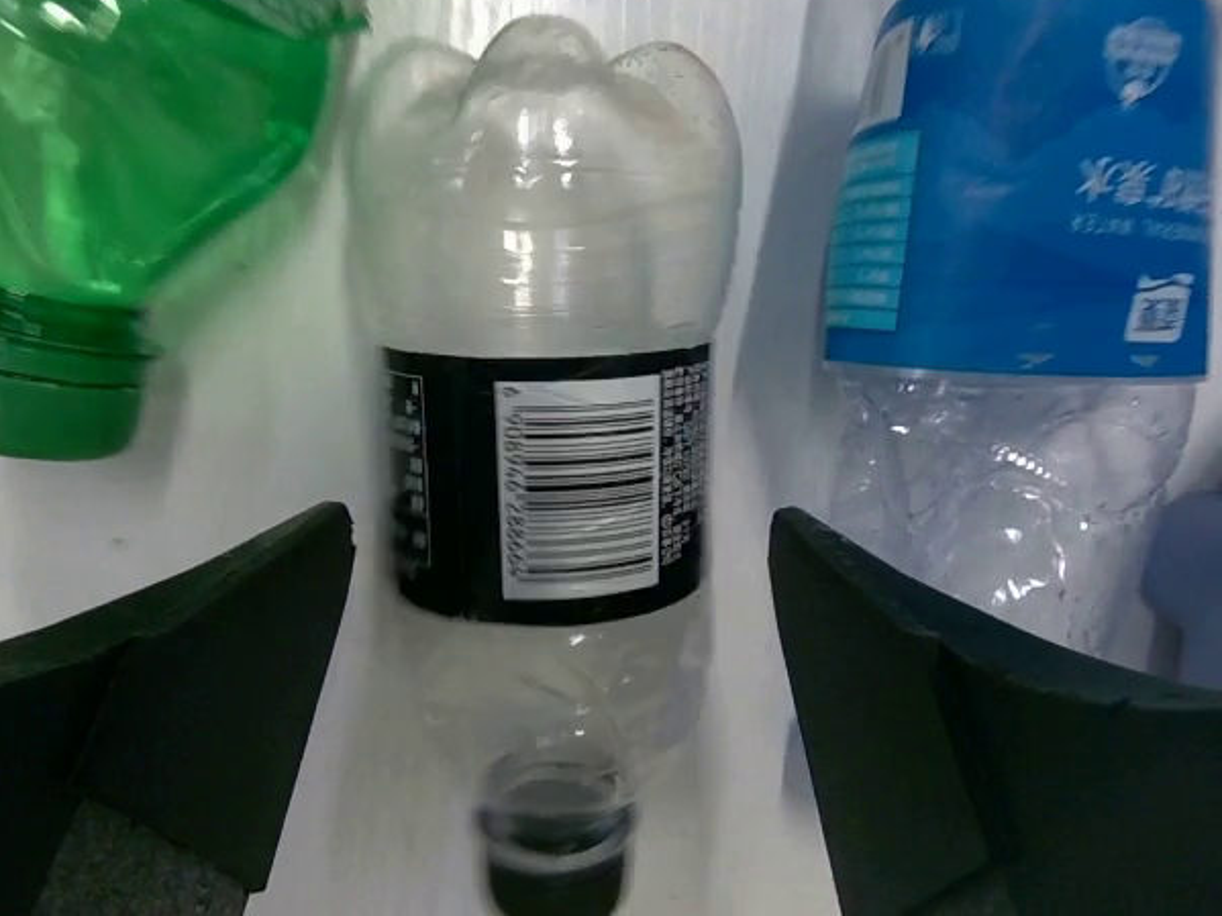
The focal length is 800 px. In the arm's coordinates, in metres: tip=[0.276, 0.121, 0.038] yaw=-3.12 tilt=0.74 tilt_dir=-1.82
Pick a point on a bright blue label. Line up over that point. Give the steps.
Bright blue label: pixel (1021, 233)
Going straight down, the gripper lands at: (555, 523)
Error right in the picture: about 0.072 m
Error up in the picture: about 0.052 m
Picture right, in the arm's axes = (cos(yaw), sin(yaw)) = (cos(-3.12), sin(-3.12)) = (-1.000, -0.022)
Picture up, in the arm's axes = (-sin(yaw), cos(yaw)) = (0.022, -1.000)
Move = error right * picture right + error up * picture up = 0.072 * (-1.000, -0.022) + 0.052 * (0.022, -1.000) = (-0.071, -0.054) m
Target = tip + move = (0.276, 0.121) + (-0.071, -0.054) = (0.205, 0.067) m
Length of the move = sqrt((-0.071)^2 + (-0.054)^2) = 0.089 m
Lined up before the move (within 0.02 m)? 0.089 >= 0.02, so no
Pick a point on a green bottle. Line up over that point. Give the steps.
Green bottle: pixel (123, 90)
Going straight down, the gripper lands at: (555, 523)
Error right in the picture: about -0.062 m
Error up in the picture: about 0.068 m
Picture right, in the arm's axes = (cos(yaw), sin(yaw)) = (cos(-3.12), sin(-3.12)) = (-1.000, -0.022)
Picture up, in the arm's axes = (-sin(yaw), cos(yaw)) = (0.022, -1.000)
Move = error right * picture right + error up * picture up = -0.062 * (-1.000, -0.022) + 0.068 * (0.022, -1.000) = (0.063, -0.067) m
Target = tip + move = (0.276, 0.121) + (0.063, -0.067) = (0.339, 0.054) m
Length of the move = sqrt(0.063^2 + (-0.067)^2) = 0.092 m
Lined up before the move (within 0.02 m)? 0.092 >= 0.02, so no
